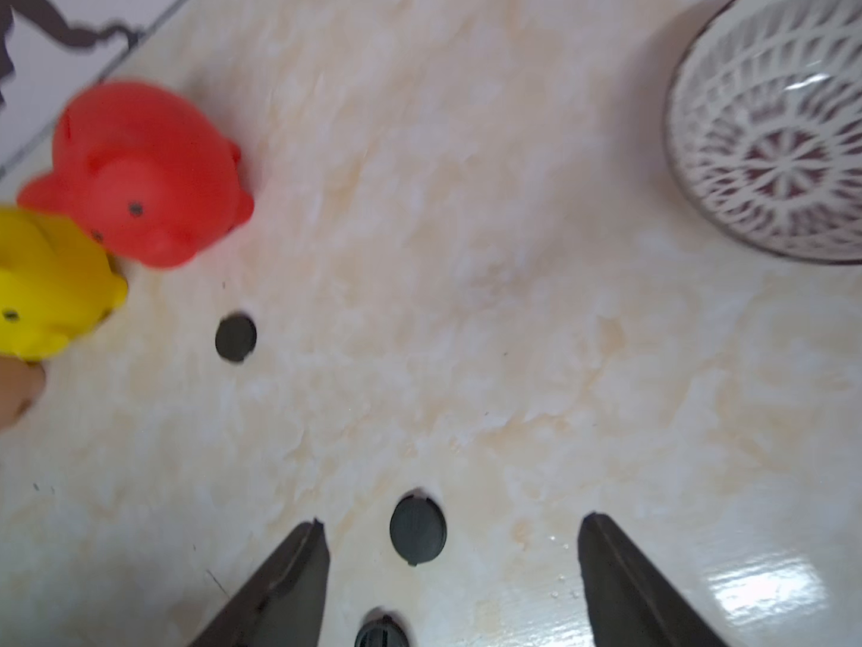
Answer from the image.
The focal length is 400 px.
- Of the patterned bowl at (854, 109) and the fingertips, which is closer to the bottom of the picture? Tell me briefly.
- The fingertips are closer to the bottom edge than the patterned bowl at (854, 109).
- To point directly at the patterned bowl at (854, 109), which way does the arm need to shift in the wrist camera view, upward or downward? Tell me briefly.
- That's a move up.
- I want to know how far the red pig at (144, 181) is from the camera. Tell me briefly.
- 24.7 centimeters.
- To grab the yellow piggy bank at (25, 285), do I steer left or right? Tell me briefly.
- Should be left.
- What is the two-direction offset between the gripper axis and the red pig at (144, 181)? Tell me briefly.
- Shift 19.3 centimeters to the left and 4.7 centimeters up.
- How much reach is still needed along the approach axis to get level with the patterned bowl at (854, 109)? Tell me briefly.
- Roughly 13.9 centimeters ahead of the tips.
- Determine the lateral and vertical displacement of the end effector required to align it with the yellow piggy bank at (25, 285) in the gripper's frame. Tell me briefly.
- You'd move 31.5 centimeters to the left and 2.5 centimeters down.
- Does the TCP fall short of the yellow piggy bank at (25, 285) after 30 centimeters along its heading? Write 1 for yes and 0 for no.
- 0
